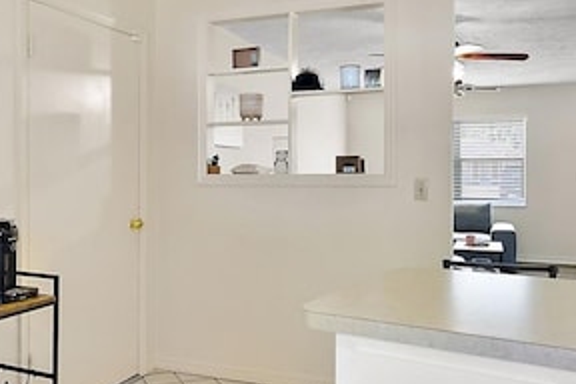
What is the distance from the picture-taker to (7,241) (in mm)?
2148

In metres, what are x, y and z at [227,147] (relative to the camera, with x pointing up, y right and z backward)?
(0.31, -0.42, -4.13)

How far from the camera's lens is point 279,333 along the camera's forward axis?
3541 millimetres

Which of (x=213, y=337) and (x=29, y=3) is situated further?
(x=213, y=337)

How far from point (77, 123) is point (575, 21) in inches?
149

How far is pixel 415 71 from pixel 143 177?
1.67m

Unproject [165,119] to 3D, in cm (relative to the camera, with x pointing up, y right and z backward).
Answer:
(45, -75, -366)

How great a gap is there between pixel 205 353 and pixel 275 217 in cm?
93

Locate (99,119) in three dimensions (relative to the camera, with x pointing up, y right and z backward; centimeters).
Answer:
(39, -101, -319)

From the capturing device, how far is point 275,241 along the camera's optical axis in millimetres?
3527

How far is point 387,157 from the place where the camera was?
3267mm

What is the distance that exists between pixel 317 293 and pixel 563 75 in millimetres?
5410

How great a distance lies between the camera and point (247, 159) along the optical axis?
4.82 m

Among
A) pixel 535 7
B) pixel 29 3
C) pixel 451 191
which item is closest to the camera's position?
pixel 29 3

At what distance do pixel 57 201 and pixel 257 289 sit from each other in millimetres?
1258

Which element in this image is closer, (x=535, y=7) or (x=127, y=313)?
(x=127, y=313)

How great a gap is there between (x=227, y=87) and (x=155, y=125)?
788 millimetres

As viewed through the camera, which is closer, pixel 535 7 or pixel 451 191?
pixel 451 191

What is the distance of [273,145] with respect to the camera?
514 cm

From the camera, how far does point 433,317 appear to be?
1.42 m

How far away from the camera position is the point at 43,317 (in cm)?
285

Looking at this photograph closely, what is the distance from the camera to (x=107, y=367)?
3354mm

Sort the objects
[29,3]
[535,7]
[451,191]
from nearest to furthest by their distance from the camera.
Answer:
[29,3] → [451,191] → [535,7]
